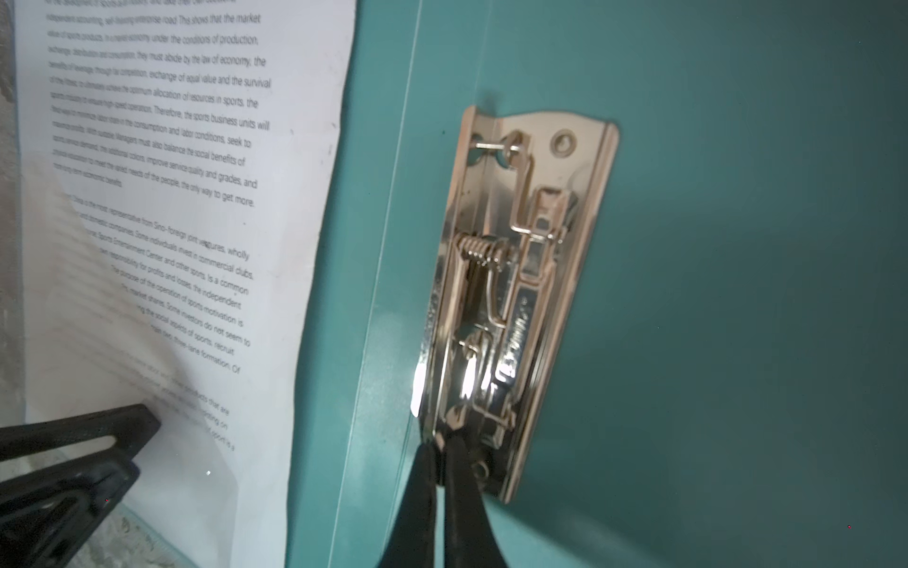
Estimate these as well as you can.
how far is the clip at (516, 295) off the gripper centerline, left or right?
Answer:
22 mm to the right
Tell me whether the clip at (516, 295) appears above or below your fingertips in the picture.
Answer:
above
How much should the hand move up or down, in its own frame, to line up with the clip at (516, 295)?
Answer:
49 mm up
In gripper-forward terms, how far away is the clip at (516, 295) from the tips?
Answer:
6 mm
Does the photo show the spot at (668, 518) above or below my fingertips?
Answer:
below
